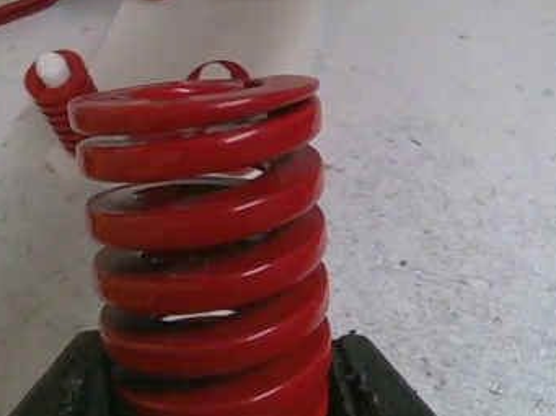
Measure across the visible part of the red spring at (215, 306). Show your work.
Actual size ~ 3.1 cm
Endpoints: (102, 319), (328, 294)
Apparent size = sqrt((328 - 102)**2 + (319 - 294)**2) = 227 px
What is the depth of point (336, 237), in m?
0.295
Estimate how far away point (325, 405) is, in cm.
8.5
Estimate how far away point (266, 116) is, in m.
0.081
